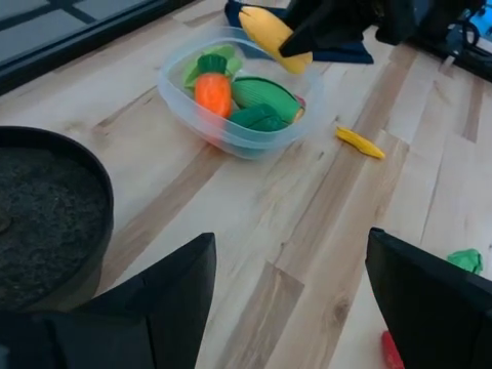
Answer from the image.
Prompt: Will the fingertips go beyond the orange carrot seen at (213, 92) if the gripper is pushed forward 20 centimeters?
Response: nope

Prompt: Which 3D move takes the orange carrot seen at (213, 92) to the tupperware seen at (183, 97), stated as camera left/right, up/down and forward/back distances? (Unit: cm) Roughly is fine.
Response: left: 3 centimeters, down: 1 centimeter and back: 1 centimeter

